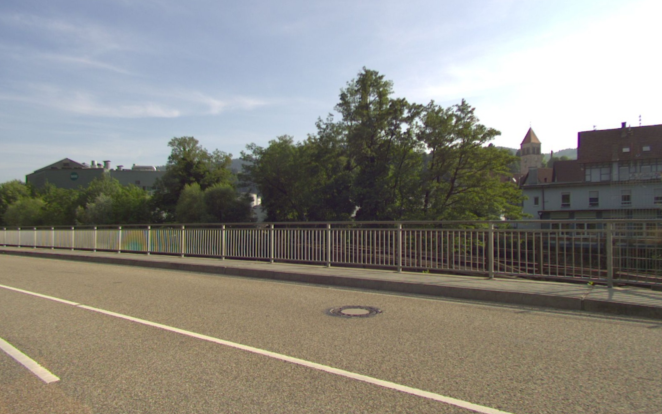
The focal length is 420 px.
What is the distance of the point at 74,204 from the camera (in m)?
67.2

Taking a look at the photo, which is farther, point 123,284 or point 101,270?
point 101,270

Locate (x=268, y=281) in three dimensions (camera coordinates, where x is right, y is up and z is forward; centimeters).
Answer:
(-158, -180, 1050)

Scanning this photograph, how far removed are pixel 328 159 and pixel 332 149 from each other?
6015mm

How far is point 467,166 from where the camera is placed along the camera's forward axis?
40.4m

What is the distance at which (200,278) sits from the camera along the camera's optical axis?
1135 centimetres

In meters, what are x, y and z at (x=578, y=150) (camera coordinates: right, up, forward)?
(35.19, 7.81, 61.45)

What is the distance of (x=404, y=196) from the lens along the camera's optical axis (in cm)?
4083

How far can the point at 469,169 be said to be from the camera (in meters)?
47.1

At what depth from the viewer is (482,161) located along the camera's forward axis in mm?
39885

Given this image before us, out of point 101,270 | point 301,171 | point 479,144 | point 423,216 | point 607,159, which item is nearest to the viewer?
point 101,270

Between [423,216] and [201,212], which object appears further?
[201,212]

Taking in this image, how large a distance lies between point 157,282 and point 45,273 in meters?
5.04

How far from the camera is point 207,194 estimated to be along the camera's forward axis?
48.9 m

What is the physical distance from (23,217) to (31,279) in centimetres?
8035

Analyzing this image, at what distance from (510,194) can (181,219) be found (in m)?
37.7

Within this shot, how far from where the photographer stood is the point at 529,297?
7.04 meters

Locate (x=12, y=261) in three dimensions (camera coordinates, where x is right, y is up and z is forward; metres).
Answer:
(-13.80, -2.28, 17.74)

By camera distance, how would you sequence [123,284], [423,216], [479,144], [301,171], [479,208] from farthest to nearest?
[301,171]
[423,216]
[479,144]
[479,208]
[123,284]

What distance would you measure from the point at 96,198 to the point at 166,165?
13.4 metres

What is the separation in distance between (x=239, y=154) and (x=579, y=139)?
49655mm

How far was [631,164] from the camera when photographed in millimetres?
57020

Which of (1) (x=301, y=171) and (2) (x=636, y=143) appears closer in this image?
(1) (x=301, y=171)
